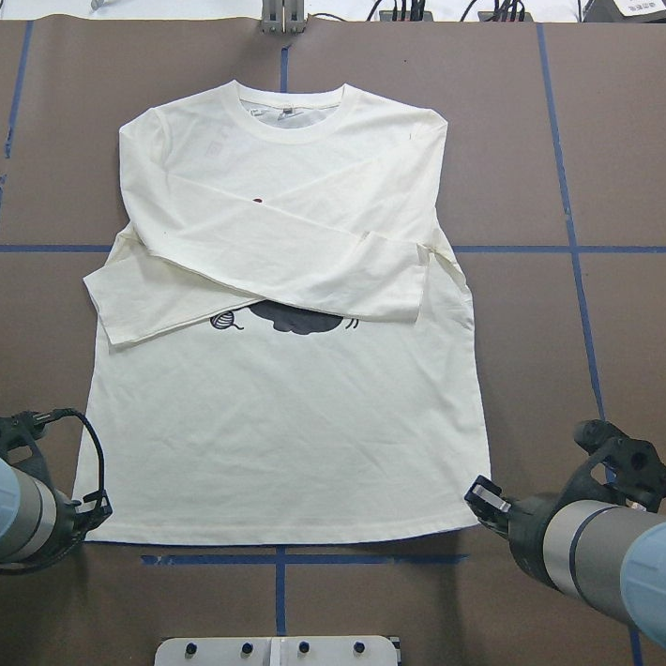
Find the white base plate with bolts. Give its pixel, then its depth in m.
(330, 650), 0.710 m
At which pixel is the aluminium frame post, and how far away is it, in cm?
(282, 11), 99.0 cm
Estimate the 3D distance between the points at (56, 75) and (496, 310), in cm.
73.1
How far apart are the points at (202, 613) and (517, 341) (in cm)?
51.0
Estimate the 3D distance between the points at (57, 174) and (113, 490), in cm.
45.8
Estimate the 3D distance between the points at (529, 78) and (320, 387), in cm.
59.6
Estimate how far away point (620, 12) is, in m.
1.094
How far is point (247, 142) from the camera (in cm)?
95.3
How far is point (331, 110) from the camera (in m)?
0.977
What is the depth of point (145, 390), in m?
0.823
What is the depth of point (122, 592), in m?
0.739
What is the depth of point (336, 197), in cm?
92.2
